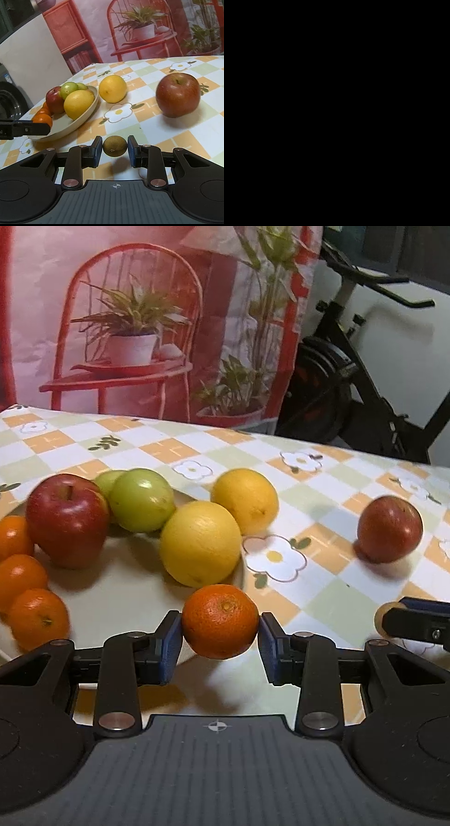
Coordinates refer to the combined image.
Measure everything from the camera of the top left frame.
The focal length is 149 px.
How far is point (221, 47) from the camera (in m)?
0.883
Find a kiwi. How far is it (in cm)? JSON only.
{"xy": [115, 146], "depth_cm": 13.0}
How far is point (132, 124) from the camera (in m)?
0.234
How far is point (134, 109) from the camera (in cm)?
26.6
